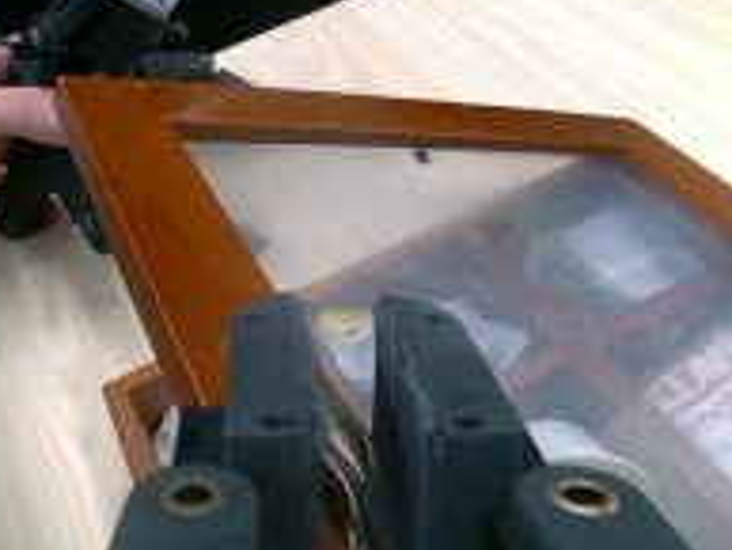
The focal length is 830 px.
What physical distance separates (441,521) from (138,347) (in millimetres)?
280

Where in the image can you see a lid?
(449, 218)

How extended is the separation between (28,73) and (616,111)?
261mm

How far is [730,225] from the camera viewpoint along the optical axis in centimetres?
29.3

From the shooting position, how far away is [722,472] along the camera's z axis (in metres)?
0.208

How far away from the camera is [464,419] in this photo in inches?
3.17

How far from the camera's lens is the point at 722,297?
26.2 cm

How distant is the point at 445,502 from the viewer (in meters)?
0.079

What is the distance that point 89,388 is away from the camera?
328 mm

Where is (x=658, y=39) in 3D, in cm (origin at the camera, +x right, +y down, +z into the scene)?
(14.2, -11.6, 43.3)

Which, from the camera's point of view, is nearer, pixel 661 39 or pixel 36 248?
pixel 36 248

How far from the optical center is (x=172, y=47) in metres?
0.401

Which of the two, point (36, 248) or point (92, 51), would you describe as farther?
point (36, 248)

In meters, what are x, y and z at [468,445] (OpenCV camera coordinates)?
(0.009, 0.016, 0.078)

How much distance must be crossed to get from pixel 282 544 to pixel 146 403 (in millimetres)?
187

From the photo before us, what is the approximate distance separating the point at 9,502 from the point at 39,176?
0.153m

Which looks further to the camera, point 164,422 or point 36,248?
point 36,248

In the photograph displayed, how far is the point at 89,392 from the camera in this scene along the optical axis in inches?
12.84
